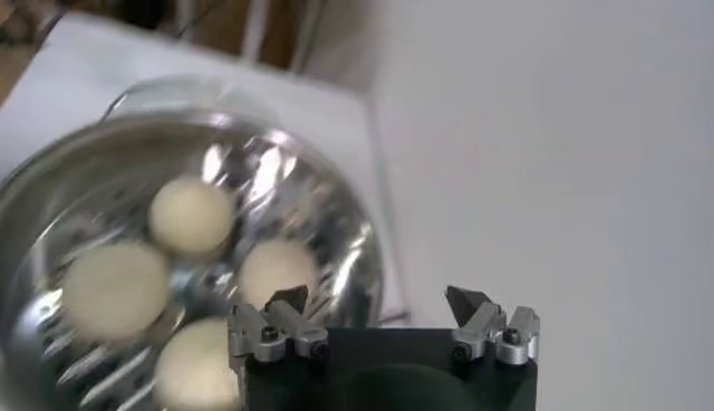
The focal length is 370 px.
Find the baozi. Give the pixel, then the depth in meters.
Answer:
(193, 214), 0.335 meters

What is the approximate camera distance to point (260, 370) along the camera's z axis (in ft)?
0.451

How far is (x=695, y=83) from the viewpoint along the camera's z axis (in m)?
0.274

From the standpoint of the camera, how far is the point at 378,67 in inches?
34.12

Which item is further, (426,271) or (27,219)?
(426,271)

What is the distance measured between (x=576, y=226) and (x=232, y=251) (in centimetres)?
33.8

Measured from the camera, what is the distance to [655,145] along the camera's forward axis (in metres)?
0.291

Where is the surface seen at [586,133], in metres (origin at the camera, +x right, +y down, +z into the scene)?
(0.217, -0.071, 0.350)

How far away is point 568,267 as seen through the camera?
34.8 cm

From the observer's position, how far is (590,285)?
0.324m

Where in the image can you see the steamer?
(324, 201)

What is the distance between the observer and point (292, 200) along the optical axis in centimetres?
42.5

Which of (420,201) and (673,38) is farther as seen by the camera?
(420,201)

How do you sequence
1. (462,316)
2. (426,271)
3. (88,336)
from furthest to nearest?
(426,271)
(88,336)
(462,316)

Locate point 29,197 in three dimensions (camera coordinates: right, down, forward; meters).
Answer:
(-0.252, -0.008, 0.276)

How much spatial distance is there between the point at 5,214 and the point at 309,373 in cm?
26.7

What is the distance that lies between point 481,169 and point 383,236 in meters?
0.227

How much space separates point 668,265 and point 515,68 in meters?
0.287

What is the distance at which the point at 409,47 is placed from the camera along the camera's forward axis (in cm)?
74.4
